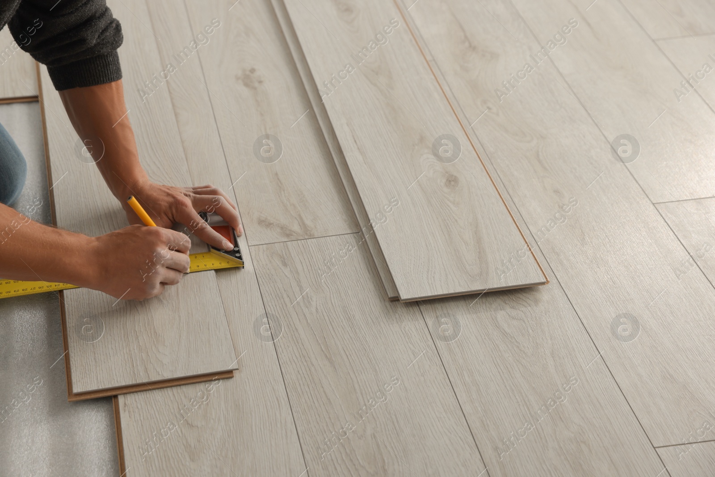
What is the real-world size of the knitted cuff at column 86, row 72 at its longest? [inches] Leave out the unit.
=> 3
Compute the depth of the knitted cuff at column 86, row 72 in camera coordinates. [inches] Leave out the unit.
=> 43
